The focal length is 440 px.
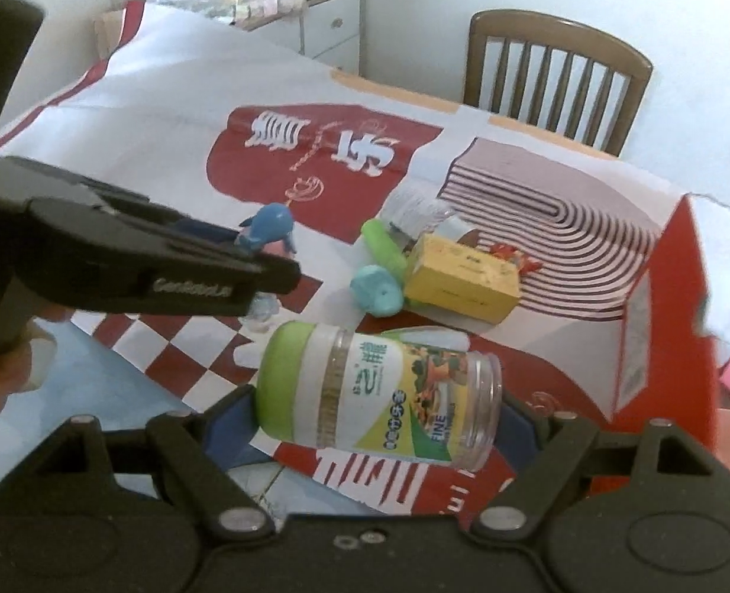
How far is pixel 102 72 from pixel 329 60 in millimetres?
566

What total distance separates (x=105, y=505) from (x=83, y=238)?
75 millimetres

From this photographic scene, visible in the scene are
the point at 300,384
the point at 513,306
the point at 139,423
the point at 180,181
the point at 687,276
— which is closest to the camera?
the point at 300,384

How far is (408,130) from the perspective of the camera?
446 mm

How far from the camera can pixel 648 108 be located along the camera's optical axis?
0.866 metres

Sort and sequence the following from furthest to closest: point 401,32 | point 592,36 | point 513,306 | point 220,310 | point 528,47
point 401,32, point 528,47, point 592,36, point 513,306, point 220,310

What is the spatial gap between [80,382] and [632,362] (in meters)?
0.368

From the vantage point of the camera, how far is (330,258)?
0.327 meters

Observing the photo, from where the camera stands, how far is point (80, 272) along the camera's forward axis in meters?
0.102

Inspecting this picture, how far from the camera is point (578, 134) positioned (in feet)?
3.287

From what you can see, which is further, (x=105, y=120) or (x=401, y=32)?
(x=401, y=32)

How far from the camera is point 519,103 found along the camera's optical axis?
1008mm

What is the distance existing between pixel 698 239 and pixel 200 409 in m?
0.307

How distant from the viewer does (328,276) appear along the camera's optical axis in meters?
0.315

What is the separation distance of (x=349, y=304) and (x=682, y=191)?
41.6 cm

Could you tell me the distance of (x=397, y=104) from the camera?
493 millimetres

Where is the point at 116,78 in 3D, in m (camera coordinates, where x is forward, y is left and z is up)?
(0.599, 0.429, 0.372)

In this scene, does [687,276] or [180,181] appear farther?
[180,181]

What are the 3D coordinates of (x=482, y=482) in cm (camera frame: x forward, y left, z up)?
(21.8, -6.3, -10.1)

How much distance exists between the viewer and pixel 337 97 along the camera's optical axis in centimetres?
50.1

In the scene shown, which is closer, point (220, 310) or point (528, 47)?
point (220, 310)

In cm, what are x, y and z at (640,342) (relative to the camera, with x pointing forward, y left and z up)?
(23.7, -17.3, -3.0)

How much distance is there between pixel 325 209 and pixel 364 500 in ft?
0.767
